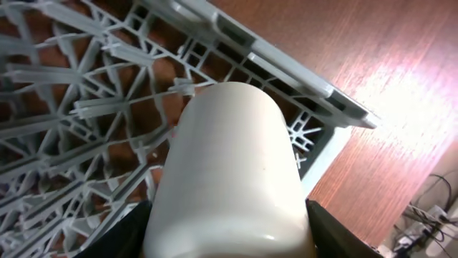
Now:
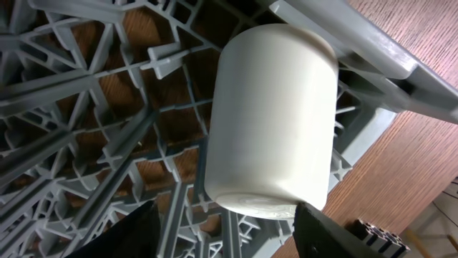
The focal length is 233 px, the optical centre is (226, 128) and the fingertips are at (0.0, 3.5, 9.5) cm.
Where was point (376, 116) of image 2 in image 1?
[335, 133]
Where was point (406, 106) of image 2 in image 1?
[349, 122]
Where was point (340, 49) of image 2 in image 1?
[295, 83]
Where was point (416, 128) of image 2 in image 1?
[374, 147]
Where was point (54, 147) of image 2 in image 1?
[91, 152]
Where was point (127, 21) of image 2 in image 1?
[155, 65]
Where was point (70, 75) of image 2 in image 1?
[111, 99]
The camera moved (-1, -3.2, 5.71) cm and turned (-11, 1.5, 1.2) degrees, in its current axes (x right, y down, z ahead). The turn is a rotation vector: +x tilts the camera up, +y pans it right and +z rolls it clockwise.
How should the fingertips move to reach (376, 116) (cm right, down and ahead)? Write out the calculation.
In image 1: (335, 133)
Lens distortion: small
Corrected for the turn = (335, 133) rotated by (11, -1.5, -1.2) degrees = (329, 86)
Disparity in x = 329 - 376 = -47 px
Pixels from centre = 329 - 226 = 103 px
Depth = (focal length · move right - pixels from centre · move ahead) / disparity = (233 · (-1) - 103 · 5.71) / (-47) = (-233 - 588.13) / (-47) = -821.13 / (-47) = 17.5 cm
Right of the camera = (x - centre x) · depth / focal length = (376 - 226) · 17.5 / 233 = 11.3 cm
Down from the camera = (y - centre y) · depth / focal length = (116 - 128) · 17.5 / 233 = -0.9 cm
From the fingertips = (right, down, depth) - fingertips = (11.3, -0.9, 17.5) - (0.0, 3.5, 9.5) = (11.3, -4.4, 8.0) cm
Is that point where the fingertips would close? no
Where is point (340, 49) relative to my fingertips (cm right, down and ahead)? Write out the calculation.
In image 1: (295, 83)
Lens distortion: small
Corrected for the turn = (295, 83) rotated by (11, -1.5, -1.2) degrees = (291, 33)
Disparity in x = 291 - 340 = -49 px
Pixels from centre = 291 - 226 = 65 px
Depth = (focal length · move right - pixels from centre · move ahead) / disparity = (233 · (-1) - 65 · 5.71) / (-49) = (-233 - 371.15) / (-49) = -604.15 / (-49) = 12.3 cm
Right of the camera = (x - centre x) · depth / focal length = (340 - 226) · 12.3 / 233 = 6.0 cm
Down from the camera = (y - centre y) · depth / focal length = (49 - 128) · 12.3 / 233 = -4.2 cm
From the fingertips = (right, down, depth) - fingertips = (6.0, -4.2, 12.3) - (0.0, 3.5, 9.5) = (6.0, -7.7, 2.8) cm
Is that point where the fingertips would close? no
